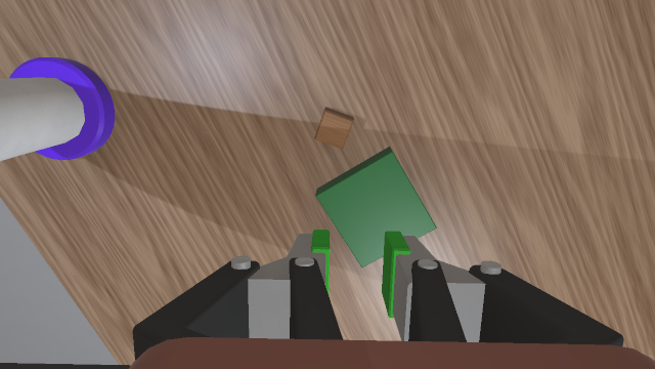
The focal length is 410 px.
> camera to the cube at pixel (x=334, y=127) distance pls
35.0 centimeters
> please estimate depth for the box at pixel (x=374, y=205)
37.1 centimeters
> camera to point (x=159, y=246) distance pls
41.6 centimeters
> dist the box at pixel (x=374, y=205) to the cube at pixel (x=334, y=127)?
7.9 centimeters
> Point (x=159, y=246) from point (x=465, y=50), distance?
34.4 centimeters
